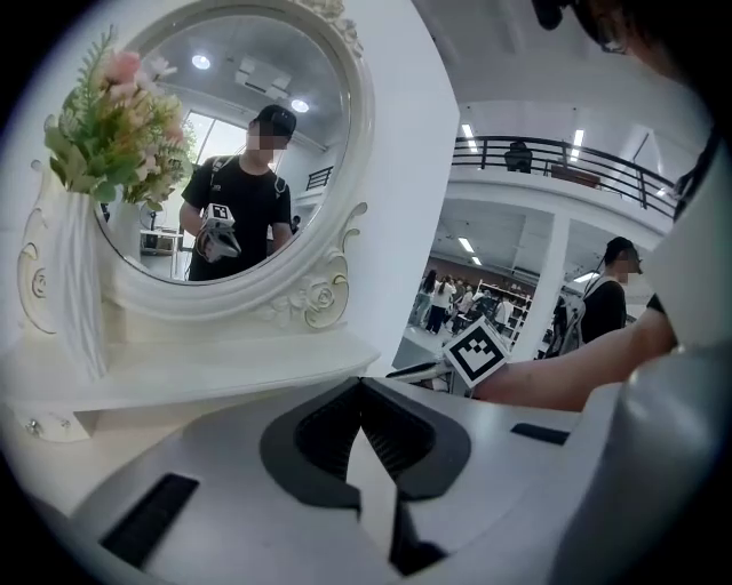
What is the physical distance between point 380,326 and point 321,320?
1.026 feet

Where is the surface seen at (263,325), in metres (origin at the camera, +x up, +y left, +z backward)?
(-0.065, 0.195, -0.305)

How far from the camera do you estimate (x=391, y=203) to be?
479 mm

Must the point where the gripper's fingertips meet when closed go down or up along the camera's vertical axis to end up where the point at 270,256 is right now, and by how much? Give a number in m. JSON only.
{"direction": "up", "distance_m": 0.117}

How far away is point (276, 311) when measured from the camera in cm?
31.5

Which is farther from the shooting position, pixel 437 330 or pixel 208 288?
pixel 437 330

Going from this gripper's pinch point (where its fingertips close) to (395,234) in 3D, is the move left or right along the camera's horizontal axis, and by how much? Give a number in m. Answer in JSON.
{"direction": "right", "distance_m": 0.094}

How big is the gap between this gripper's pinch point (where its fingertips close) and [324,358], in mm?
244

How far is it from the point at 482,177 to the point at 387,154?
2.769 metres

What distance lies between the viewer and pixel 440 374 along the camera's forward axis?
24.2cm

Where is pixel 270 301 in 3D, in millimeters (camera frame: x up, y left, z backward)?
(-17, 175, -300)

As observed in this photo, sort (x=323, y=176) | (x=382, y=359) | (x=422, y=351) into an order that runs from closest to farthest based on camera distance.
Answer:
(x=323, y=176), (x=382, y=359), (x=422, y=351)

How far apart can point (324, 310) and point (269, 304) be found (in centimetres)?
12.5

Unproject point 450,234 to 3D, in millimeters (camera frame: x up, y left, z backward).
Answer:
(1424, -2139, -3916)

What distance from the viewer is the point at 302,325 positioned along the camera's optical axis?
0.366m

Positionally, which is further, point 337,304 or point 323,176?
point 337,304

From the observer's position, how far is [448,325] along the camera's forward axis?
410.2 cm

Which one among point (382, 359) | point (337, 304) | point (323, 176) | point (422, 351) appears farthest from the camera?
point (422, 351)

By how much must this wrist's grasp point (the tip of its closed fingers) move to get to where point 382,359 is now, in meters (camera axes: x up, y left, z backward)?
(-0.266, -0.080, -0.671)

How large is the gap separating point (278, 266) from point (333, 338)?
0.714 feet

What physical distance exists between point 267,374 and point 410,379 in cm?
22.5

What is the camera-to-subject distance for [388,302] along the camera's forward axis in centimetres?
64.5

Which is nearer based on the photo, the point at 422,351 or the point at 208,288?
the point at 208,288

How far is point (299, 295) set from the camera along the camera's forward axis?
0.338 meters

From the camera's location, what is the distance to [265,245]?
279mm

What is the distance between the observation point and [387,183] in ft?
1.436

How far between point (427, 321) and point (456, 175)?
3.368 meters
